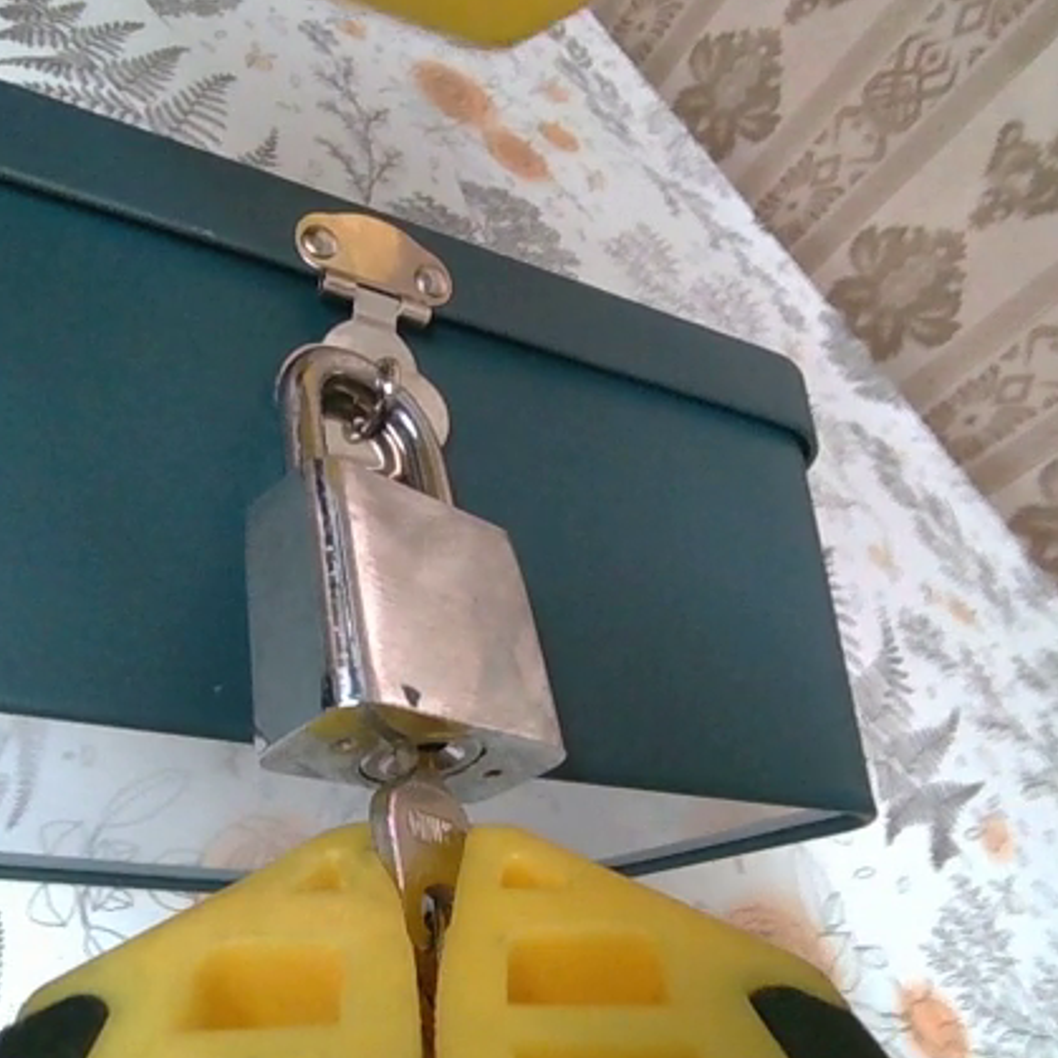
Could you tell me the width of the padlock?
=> It measures about 2.7 cm.
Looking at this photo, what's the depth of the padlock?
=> Close to 8.4 cm.
